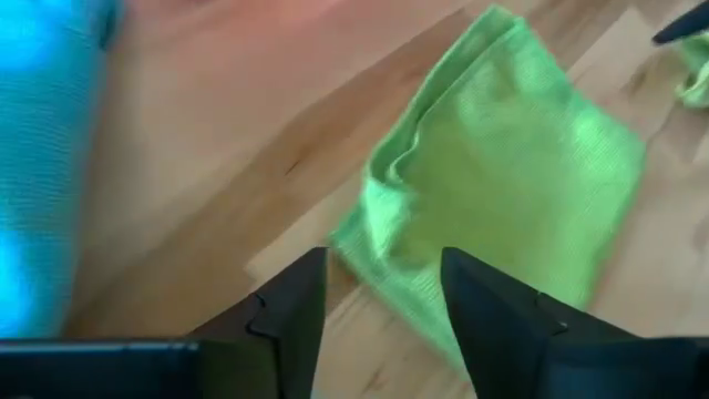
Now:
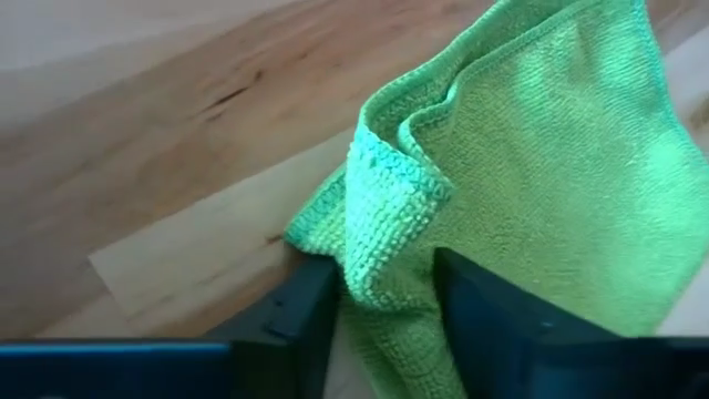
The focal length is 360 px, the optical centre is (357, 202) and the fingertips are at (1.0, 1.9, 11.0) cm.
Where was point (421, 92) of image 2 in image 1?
[398, 143]
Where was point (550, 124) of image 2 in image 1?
[488, 134]
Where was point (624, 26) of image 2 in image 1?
[526, 52]
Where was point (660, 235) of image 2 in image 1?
[593, 188]
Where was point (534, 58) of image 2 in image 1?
[466, 94]
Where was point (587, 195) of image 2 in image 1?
[529, 174]
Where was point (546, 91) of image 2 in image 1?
[481, 113]
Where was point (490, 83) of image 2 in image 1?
[440, 121]
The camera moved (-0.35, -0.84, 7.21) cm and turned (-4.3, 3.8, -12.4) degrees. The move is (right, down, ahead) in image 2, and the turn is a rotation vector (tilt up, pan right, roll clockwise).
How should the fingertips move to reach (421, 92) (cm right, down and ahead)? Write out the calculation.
Same point in image 1: (398, 143)
Lens distortion: small
With the camera's turn undone = (398, 143) rotated by (4.3, -3.8, 12.4) degrees = (389, 123)
Parallax in x = 389 - 421 = -32 px
Pixels from centre = 389 - 357 = 32 px
Depth = (focal length * move right - pixels from centre * move ahead) / parallax = (360 * (-0.35) - 32 * 7.21) / (-32) = (-126 - 230.72) / (-32) = -356.72 / (-32) = 11.1 cm
Right of the camera = (x - centre x) * depth / focal length = (421 - 357) * 11.1 / 360 = 2.0 cm
Down from the camera = (y - centre y) * depth / focal length = (92 - 202) * 11.1 / 360 = -3.4 cm
From the fingertips = (right, down, depth) - fingertips = (2.0, -3.4, 11.1) - (1.0, 1.9, 11.0) = (1.0, -5.3, 0.1) cm
Is that point where the fingertips would close? no
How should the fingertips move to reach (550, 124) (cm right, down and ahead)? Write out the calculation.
Same point in image 1: (488, 134)
Lens distortion: small
With the camera's turn undone = (488, 134) rotated by (4.3, -3.8, 12.4) degrees = (478, 135)
Parallax in x = 478 - 550 = -72 px
Pixels from centre = 478 - 357 = 121 px
Depth = (focal length * move right - pixels from centre * move ahead) / parallax = (360 * (-0.35) - 121 * 7.21) / (-72) = (-126 - 872.41) / (-72) = -998.41 / (-72) = 13.9 cm
Right of the camera = (x - centre x) * depth / focal length = (550 - 357) * 13.9 / 360 = 7.5 cm
Down from the camera = (y - centre y) * depth / focal length = (124 - 202) * 13.9 / 360 = -3.0 cm
From the fingertips = (right, down, depth) - fingertips = (7.5, -3.0, 13.9) - (1.0, 1.9, 11.0) = (6.5, -4.9, 2.9) cm
Is that point where the fingertips would close? no
